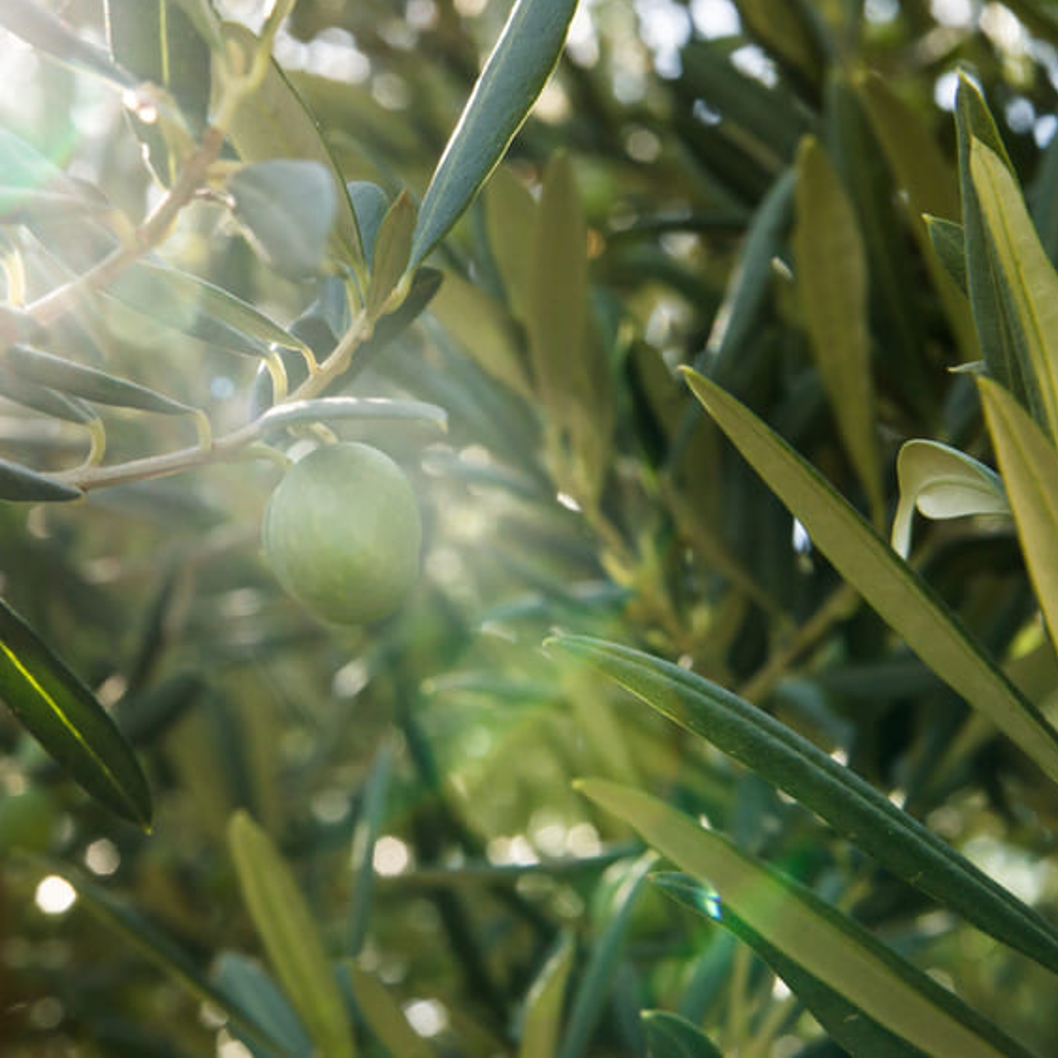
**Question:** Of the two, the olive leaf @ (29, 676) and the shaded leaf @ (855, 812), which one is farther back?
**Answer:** It would be the olive leaf.

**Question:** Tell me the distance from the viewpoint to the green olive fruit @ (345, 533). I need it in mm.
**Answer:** Roughly 210 millimeters from the viewpoint.

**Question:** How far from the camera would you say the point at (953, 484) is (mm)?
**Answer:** About 206 millimeters.

